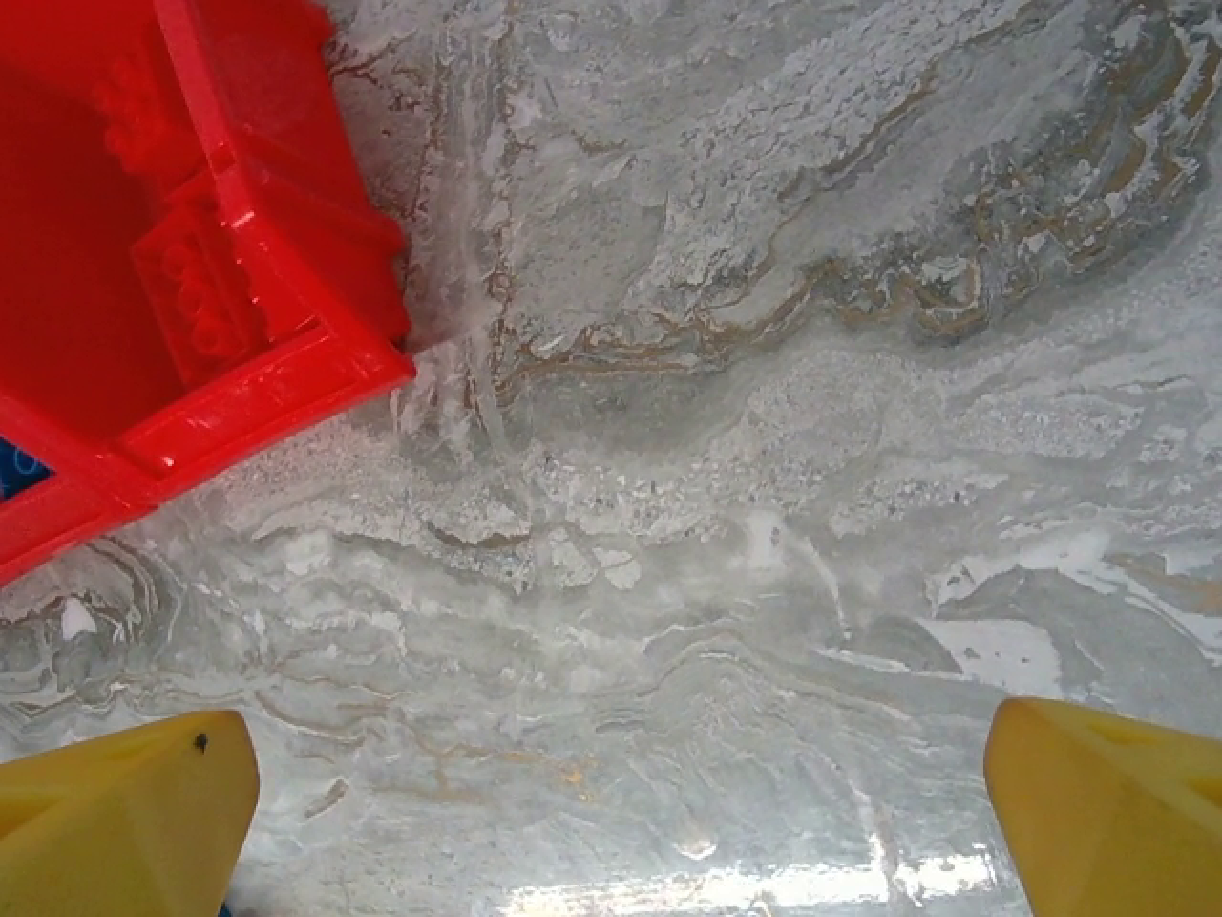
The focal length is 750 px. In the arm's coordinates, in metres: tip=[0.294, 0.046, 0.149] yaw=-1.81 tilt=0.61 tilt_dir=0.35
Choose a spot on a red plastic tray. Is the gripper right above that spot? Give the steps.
Red plastic tray: at (201, 304)
Spot straight below the gripper: (785, 602)
Error right in the picture ≈ -0.199 m
Error up in the picture ≈ 0.104 m
Picture right, in the arm's axes = (cos(yaw), sin(yaw)) = (cos(-1.81), sin(-1.81)) = (-0.237, -0.972)
Picture up, in the arm's axes = (-sin(yaw), cos(yaw)) = (0.972, -0.237)
Move = error right · picture right + error up · picture up = -0.199 · (-0.237, -0.972) + 0.104 · (0.972, -0.237) = (0.148, 0.169) m
Goal = tip + move = (0.294, 0.046) + (0.148, 0.169) = (0.442, 0.215) m
Distance to move = √(0.148² + 0.169²) = 0.225 m
Lined up (within 0.02 m)? 0.225 ≥ 0.02, so no
